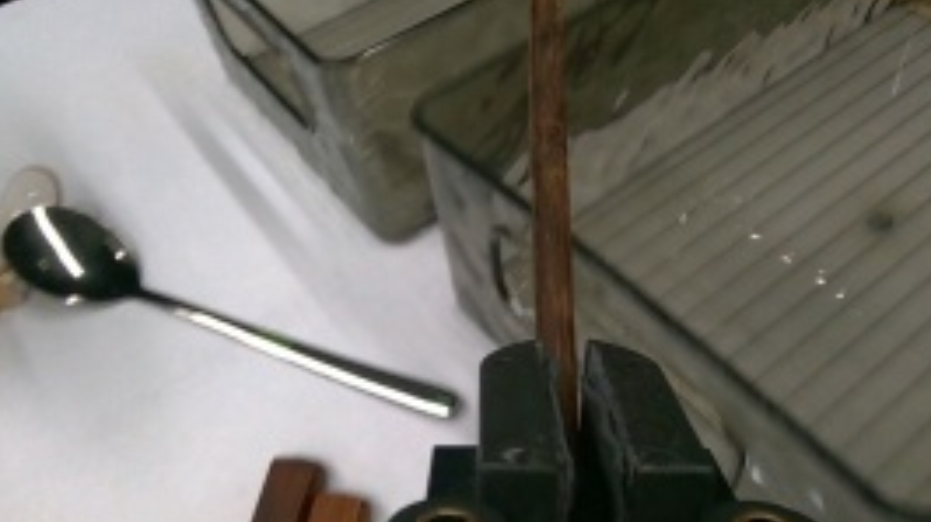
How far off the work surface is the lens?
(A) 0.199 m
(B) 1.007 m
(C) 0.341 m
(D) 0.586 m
A
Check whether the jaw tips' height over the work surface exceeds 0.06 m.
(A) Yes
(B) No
A
